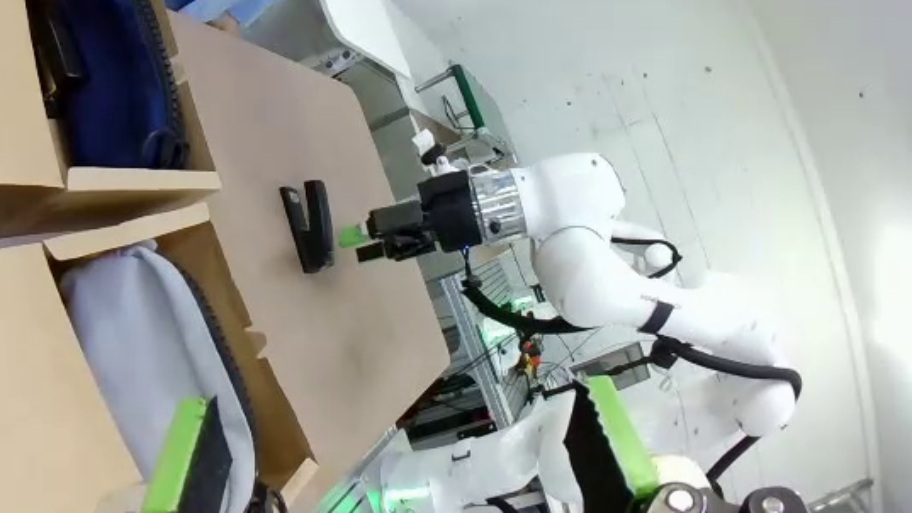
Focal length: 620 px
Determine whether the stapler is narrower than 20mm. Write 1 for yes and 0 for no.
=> 0
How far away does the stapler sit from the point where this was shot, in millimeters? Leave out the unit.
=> 790
